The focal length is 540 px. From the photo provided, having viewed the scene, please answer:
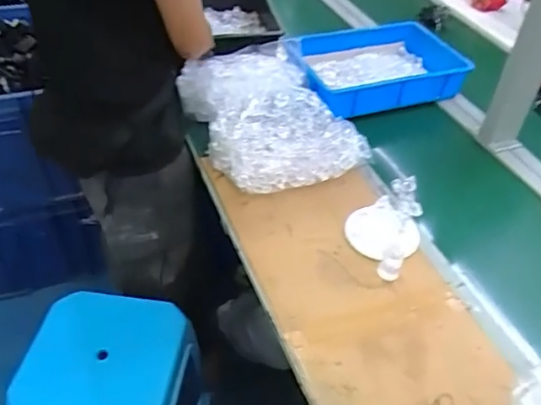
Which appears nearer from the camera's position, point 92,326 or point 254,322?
point 92,326

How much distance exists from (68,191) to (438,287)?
1.06 m

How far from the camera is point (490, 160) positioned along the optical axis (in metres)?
1.38

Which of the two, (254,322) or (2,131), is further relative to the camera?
(254,322)

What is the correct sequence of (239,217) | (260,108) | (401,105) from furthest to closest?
(401,105), (260,108), (239,217)

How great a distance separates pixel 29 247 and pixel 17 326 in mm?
279

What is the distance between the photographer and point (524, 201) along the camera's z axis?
1.44 meters

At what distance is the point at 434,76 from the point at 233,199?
1.926ft

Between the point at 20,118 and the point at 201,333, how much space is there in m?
0.88

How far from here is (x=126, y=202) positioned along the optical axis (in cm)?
112.8

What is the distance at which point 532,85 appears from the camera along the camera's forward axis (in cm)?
114.7

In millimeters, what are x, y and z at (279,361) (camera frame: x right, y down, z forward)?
(28, 497, 1684)

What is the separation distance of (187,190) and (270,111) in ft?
0.80

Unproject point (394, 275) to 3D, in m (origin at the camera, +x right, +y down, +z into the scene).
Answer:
(0.210, 0.124, 0.906)

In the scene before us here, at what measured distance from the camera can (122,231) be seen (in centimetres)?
116.9

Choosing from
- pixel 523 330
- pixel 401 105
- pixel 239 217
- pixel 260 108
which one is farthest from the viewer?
pixel 523 330

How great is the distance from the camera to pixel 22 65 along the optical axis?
1.58 m

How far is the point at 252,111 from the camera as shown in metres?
1.10

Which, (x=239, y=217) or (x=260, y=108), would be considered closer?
(x=239, y=217)

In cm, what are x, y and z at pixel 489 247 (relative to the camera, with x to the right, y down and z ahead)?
(64.0, 13.0, 156.8)

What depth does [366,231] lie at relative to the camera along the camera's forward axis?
972mm

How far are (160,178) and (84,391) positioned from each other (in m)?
0.43

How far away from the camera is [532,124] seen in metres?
1.35
